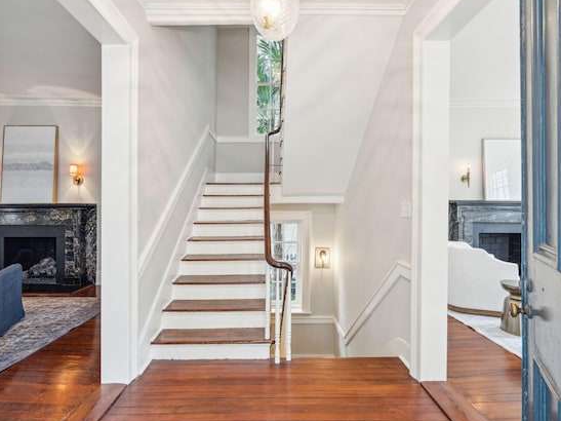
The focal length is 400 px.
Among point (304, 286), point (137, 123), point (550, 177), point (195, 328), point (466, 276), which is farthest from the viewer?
point (304, 286)

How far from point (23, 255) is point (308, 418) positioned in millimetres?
5301

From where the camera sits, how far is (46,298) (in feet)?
15.8

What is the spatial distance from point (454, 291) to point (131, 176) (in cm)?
353

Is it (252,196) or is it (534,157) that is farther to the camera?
(252,196)

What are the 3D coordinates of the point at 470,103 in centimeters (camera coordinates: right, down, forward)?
(279, -158, 590)

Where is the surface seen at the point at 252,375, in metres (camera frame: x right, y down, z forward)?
(-0.18, 1.08, 2.60)

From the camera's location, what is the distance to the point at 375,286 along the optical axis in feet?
11.8

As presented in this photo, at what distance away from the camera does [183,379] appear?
2.55 m

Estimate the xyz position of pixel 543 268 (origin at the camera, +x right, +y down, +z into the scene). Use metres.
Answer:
(0.68, 0.15, 1.04)

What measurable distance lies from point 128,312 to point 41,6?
8.48 feet

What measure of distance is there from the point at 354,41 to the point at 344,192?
2.02 metres

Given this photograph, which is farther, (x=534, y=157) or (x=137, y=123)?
(x=137, y=123)

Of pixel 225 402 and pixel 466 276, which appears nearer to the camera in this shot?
pixel 225 402

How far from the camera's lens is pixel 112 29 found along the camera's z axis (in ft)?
7.25

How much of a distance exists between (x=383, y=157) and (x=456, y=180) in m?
3.15

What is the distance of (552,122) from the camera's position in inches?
38.3

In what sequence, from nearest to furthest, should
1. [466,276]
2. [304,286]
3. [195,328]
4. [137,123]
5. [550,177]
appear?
[550,177] < [137,123] < [195,328] < [466,276] < [304,286]

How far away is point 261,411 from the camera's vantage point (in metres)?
2.17

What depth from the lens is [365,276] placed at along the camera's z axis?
3994mm

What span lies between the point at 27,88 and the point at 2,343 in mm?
3660

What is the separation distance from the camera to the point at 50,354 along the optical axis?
3.05 m

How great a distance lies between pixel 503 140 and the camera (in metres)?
5.90
